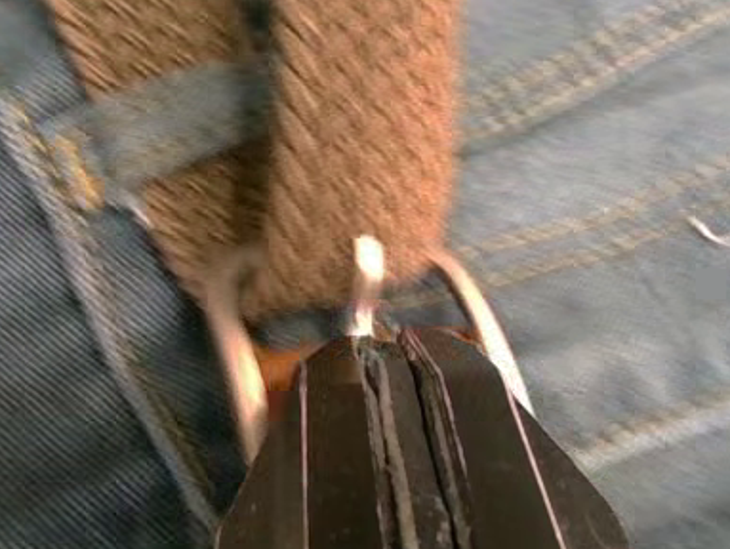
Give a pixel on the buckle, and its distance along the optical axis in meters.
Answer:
(361,319), 0.104 meters

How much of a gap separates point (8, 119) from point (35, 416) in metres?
0.05

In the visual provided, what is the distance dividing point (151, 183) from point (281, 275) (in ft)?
0.09

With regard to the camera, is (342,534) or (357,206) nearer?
(342,534)

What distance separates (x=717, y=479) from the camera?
0.12m

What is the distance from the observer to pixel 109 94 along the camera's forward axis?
119 millimetres

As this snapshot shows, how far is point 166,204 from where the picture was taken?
11.3cm

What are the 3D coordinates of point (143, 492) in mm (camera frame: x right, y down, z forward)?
(-32, 31, 104)

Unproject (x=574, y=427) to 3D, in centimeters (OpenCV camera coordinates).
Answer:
(3.3, 2.4, 11.9)

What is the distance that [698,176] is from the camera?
0.472 feet

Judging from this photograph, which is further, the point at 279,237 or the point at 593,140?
the point at 593,140

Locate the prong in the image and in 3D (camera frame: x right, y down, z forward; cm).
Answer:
[368, 281], at (0.0, 0.1, 10.1)

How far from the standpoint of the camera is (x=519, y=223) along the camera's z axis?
13.5cm

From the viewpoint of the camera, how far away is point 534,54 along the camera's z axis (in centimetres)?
15.5

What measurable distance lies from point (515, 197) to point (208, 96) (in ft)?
0.19

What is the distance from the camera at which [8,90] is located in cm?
12.5

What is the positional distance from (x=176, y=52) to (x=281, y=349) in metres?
0.05

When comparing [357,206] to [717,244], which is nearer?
[357,206]

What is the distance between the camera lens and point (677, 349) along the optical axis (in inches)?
5.00
